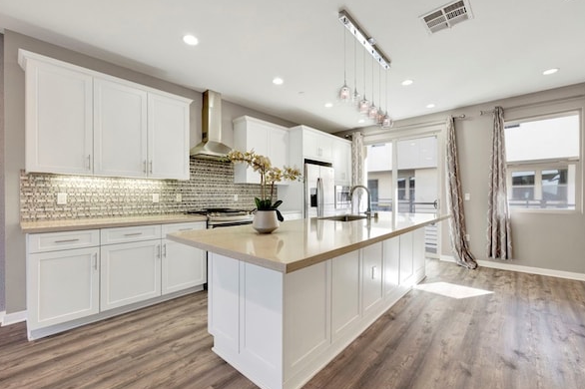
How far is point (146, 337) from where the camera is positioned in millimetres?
2080

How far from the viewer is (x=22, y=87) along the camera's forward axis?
2.45 metres

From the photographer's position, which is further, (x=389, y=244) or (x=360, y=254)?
(x=389, y=244)

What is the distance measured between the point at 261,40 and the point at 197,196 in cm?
220

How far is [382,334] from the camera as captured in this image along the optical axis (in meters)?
2.07

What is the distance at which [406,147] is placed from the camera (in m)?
5.17

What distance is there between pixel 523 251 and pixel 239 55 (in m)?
4.85

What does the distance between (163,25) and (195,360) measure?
8.89ft

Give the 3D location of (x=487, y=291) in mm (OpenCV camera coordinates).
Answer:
(2339, 1169, 3008)

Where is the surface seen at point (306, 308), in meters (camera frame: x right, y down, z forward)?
(0.09, 0.69, 1.53)

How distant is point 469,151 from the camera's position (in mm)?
4313

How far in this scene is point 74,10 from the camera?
2113 mm

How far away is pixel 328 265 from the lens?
167 cm

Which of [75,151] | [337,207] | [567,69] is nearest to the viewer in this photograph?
[75,151]

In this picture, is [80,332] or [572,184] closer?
[80,332]

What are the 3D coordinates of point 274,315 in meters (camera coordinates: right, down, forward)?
(-0.10, 0.67, 1.41)

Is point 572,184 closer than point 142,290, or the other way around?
point 142,290

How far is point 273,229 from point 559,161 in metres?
4.52

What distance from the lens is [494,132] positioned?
3.99 m

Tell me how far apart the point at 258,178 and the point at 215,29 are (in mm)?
2184

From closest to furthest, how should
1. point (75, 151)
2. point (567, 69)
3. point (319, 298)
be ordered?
point (319, 298) < point (75, 151) < point (567, 69)

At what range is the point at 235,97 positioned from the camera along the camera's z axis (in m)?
3.94

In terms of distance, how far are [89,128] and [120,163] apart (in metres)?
0.41
